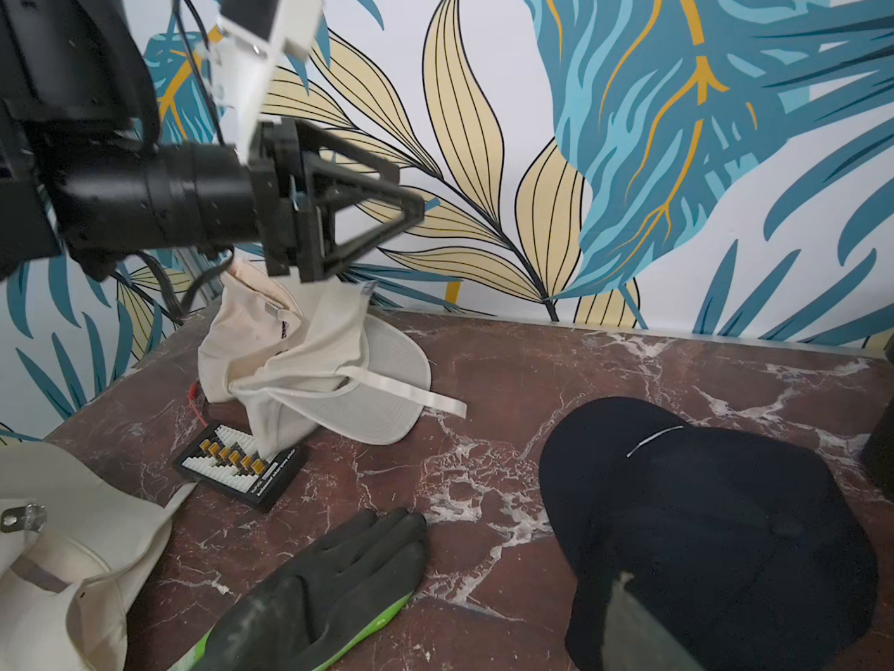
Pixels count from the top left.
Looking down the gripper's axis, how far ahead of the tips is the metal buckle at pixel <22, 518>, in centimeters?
18.6 centimeters
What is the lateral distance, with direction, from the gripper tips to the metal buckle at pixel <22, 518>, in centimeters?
33.1 centimeters left
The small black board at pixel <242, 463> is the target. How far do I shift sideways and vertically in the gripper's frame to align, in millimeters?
216 millimeters left / 202 millimeters down
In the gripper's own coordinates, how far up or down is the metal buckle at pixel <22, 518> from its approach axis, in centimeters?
15.9 centimeters down
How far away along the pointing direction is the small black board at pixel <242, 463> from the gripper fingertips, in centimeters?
30.6 centimeters
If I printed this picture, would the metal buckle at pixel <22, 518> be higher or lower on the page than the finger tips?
higher
